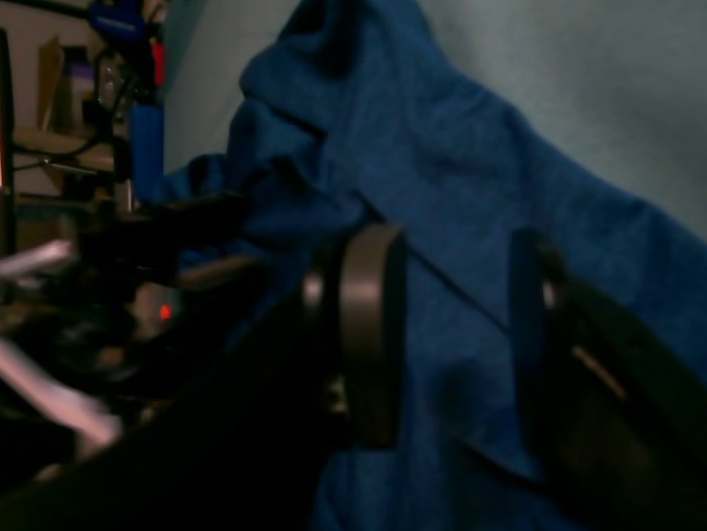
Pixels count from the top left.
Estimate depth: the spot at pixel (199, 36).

Roughly 55.5cm.

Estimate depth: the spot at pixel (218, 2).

Roughly 49.9cm.

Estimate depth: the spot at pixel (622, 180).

Roughly 12.2cm.

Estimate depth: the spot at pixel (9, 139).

Roughly 92.3cm.

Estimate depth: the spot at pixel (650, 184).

Roughly 11.6cm.

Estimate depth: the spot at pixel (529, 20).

Roughly 16.1cm.

